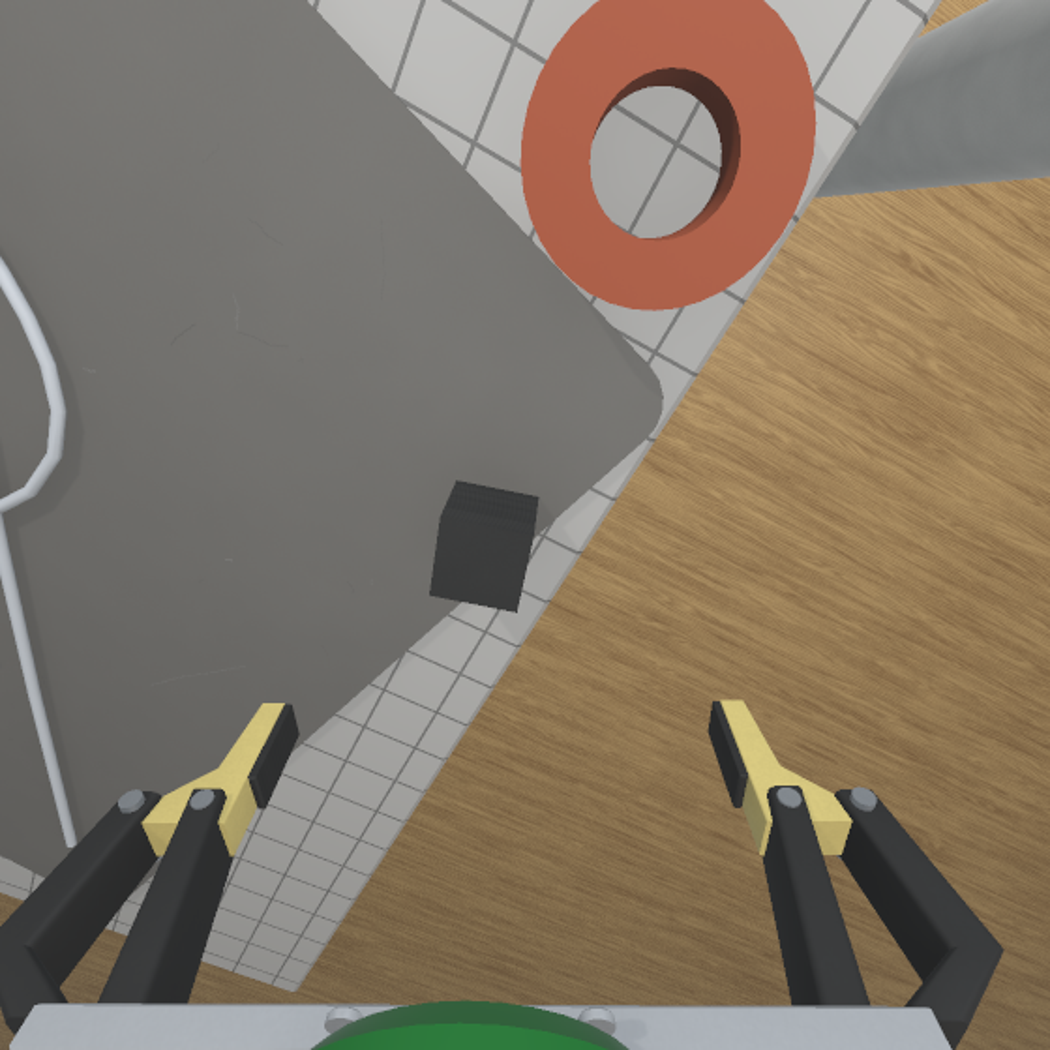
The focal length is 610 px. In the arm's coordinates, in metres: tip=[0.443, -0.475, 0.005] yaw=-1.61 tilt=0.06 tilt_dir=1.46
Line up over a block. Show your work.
Block: at (484, 546)
Spot straight below the gripper: (519, 595)
Gap right in the image ~ -0.006 m
Gap up in the image ~ 0.034 m
Image right, in the arm's axes = (cos(yaw), sin(yaw)) = (cos(-1.61), sin(-1.61)) = (-0.039, -0.999)
Image up, in the arm's axes = (-sin(yaw), cos(yaw)) = (0.999, -0.039)
Move = gap right * image right + gap up * image up = -0.006 * (-0.039, -0.999) + 0.034 * (0.999, -0.039) = (0.034, 0.005) m
New position = tip + move = (0.443, -0.475) + (0.034, 0.005) = (0.477, -0.470) m
Distance to move = sqrt(0.034**2 + 0.005**2) = 0.034 m
Already lined up (within 0.02 m)? 0.034 >= 0.02, so no
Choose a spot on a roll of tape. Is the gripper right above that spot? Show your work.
Roll of tape: at (747, 117)
Spot straight below the gripper: (519, 595)
Gap right in the image ~ 0.052 m
Gap up in the image ~ 0.132 m
Image right, in the arm's axes = (cos(yaw), sin(yaw)) = (cos(-1.61), sin(-1.61)) = (-0.039, -0.999)
Image up, in the arm's axes = (-sin(yaw), cos(yaw)) = (0.999, -0.039)
Move = gap right * image right + gap up * image up = 0.052 * (-0.039, -0.999) + 0.132 * (0.999, -0.039) = (0.130, -0.057) m
New position = tip + move = (0.443, -0.475) + (0.130, -0.057) = (0.573, -0.532) m
Distance to move = sqrt(0.130**2 + (-0.057)**2) = 0.142 m
Lined up (within 0.02 m)? 0.142 >= 0.02, so no
